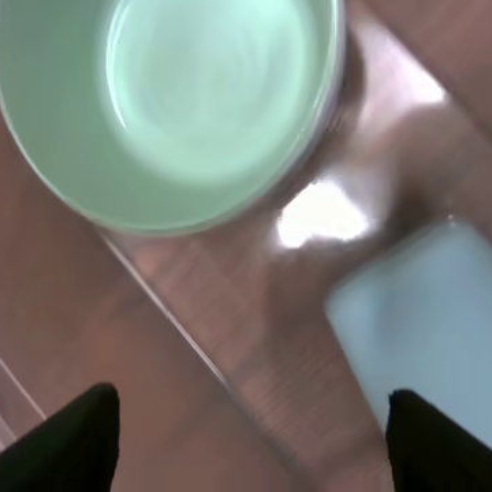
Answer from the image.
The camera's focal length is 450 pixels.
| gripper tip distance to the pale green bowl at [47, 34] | 6.3 inches |
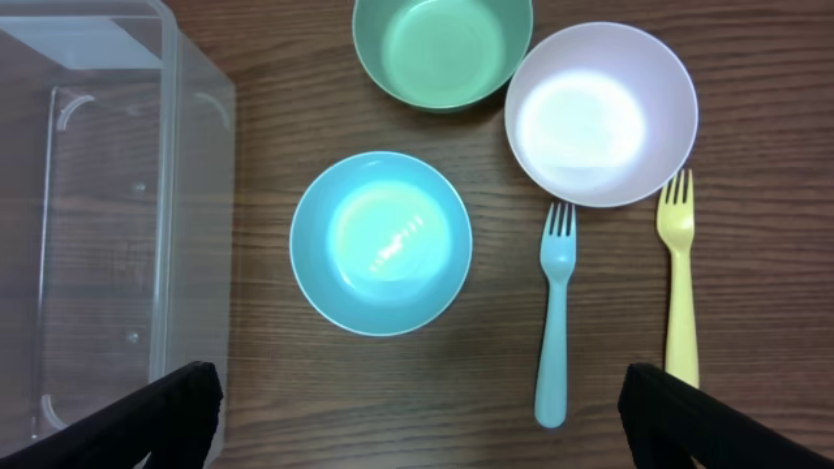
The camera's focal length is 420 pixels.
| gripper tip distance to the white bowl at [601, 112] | 11.2 inches |
